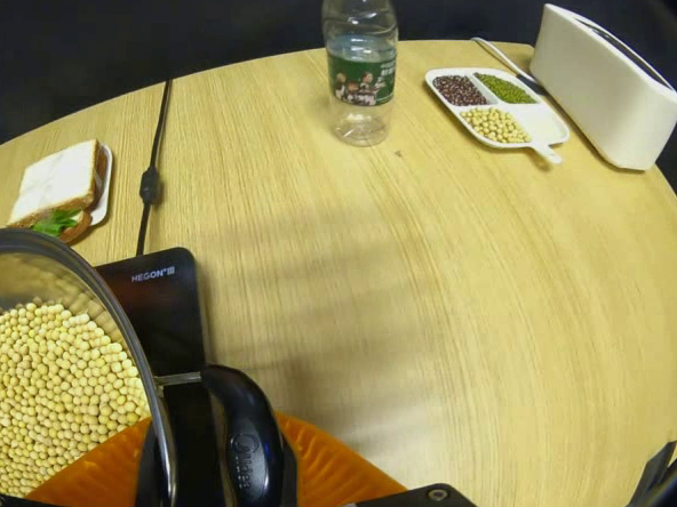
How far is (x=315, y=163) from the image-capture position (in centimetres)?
34.8

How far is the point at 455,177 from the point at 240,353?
0.880 ft

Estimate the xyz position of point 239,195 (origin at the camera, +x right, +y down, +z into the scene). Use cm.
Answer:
(-8.9, -6.1, 32.5)

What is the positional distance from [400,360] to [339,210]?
0.495 feet

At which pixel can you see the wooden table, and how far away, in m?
(447,275), 0.291 m

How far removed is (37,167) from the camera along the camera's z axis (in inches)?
11.43

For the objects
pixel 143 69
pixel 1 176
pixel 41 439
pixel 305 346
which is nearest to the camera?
pixel 41 439

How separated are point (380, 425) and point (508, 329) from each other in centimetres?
12.8

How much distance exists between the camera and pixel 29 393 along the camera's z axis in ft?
0.454

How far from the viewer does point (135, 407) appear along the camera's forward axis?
14.1 centimetres

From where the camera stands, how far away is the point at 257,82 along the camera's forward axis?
1.383 feet

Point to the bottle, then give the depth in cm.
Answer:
[359,47], 25.0 cm

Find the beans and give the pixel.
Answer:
(36,393)

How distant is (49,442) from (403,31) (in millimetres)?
716

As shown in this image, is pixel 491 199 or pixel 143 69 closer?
pixel 491 199

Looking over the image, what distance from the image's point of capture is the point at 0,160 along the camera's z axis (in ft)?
1.154

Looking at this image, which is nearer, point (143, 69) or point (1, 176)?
point (1, 176)

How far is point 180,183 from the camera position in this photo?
33.2 cm

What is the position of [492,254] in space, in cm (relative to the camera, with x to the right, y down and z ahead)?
(13.8, 0.0, 30.3)

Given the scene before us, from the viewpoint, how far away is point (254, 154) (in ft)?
1.159
